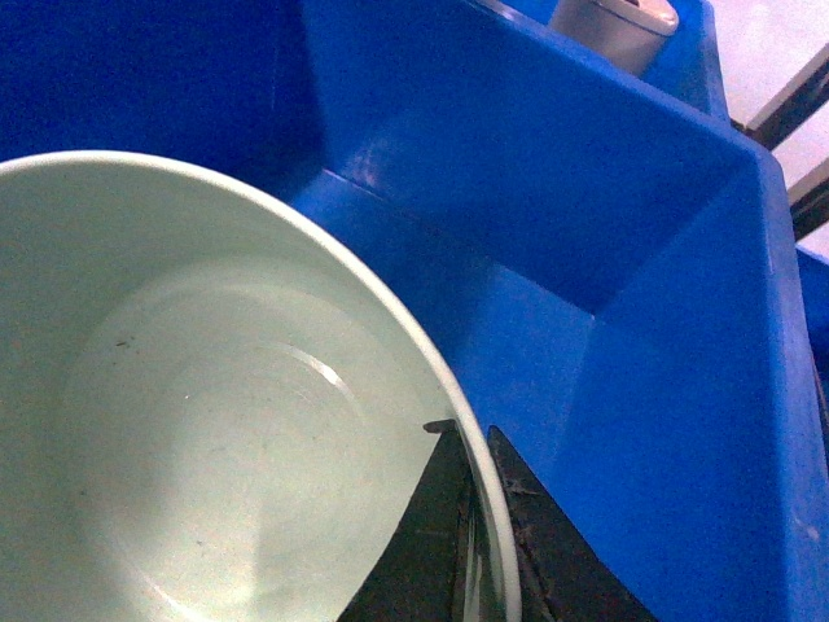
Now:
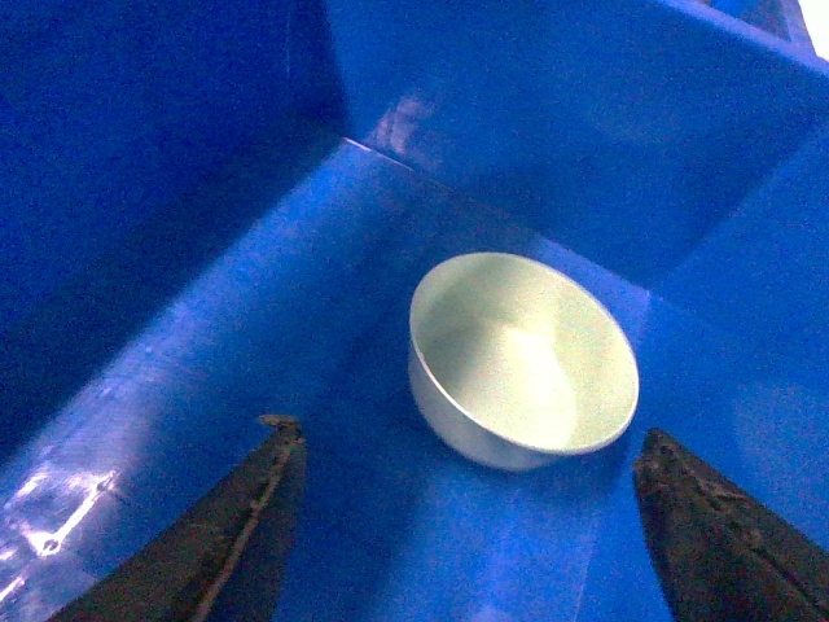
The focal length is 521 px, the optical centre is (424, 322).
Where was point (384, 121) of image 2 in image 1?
[359, 155]
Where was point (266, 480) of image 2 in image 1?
on the gripper
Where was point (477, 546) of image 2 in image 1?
hidden
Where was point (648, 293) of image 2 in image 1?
[592, 317]
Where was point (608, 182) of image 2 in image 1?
[555, 219]
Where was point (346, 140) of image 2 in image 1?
[325, 171]
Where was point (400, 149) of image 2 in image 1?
[374, 181]
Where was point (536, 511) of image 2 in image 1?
hidden
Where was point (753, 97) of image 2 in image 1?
[672, 155]
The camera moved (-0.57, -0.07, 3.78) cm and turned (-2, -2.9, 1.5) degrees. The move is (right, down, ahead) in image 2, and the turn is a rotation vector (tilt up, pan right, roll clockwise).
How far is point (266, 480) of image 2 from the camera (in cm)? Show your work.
Same point in image 1: it moves with the camera, so can't triangulate
Depth by eye ≈ 8.0 cm
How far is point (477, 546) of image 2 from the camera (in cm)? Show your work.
Same point in image 1: hidden, so can't triangulate
Depth by eye ≈ 24.8 cm
